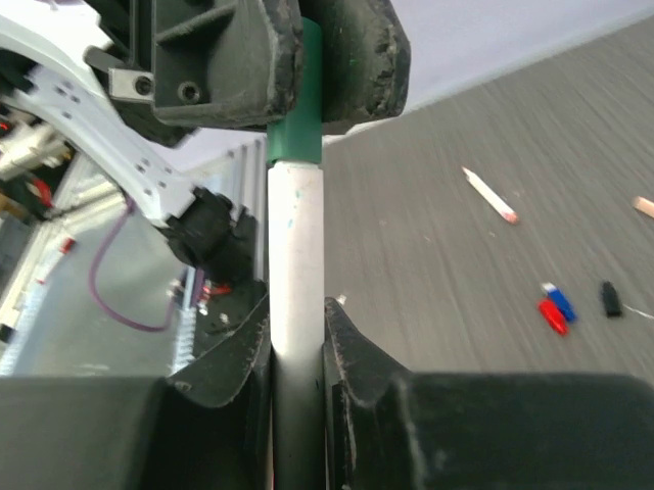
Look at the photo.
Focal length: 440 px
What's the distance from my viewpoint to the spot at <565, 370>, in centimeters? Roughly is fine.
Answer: 39
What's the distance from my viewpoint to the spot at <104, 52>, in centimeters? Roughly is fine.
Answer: 26
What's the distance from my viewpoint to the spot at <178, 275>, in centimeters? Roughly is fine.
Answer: 68
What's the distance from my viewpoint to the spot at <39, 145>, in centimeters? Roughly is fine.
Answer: 130
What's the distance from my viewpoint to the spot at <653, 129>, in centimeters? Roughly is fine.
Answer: 52
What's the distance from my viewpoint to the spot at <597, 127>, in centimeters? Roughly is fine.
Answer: 55
